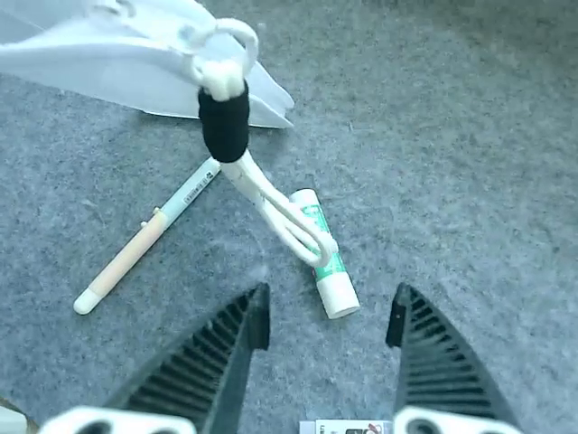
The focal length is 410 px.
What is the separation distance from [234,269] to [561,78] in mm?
277

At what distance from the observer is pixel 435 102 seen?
0.30m

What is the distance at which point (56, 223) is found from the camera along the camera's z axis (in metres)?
0.29

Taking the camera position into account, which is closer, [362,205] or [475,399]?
[475,399]

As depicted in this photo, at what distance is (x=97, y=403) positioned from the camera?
235 millimetres

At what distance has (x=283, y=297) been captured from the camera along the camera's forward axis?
25.1 cm

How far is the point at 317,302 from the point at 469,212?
0.11 meters

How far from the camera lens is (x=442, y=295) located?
0.796 ft

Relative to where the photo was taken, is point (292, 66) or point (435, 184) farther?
point (292, 66)

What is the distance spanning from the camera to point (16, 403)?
0.783 ft

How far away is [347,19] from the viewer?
349 mm

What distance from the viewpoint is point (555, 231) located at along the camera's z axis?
253mm

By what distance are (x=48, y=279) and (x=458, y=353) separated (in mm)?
269

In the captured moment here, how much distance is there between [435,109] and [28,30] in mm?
252

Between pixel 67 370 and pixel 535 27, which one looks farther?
pixel 535 27

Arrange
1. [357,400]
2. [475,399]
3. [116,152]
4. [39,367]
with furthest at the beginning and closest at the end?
[116,152]
[39,367]
[357,400]
[475,399]

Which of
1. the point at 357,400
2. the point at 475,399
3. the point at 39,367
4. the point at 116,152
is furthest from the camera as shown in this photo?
the point at 116,152

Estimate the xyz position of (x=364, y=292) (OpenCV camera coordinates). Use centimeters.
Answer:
(3.9, 4.6, 24.8)

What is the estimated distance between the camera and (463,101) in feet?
0.99

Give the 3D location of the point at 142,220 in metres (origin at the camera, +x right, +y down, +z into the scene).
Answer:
(-0.109, 0.002, 0.283)

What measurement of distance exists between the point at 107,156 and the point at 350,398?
241mm

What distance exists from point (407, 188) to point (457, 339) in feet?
0.61

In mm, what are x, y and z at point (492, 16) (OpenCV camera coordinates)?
(159, -165, 335)
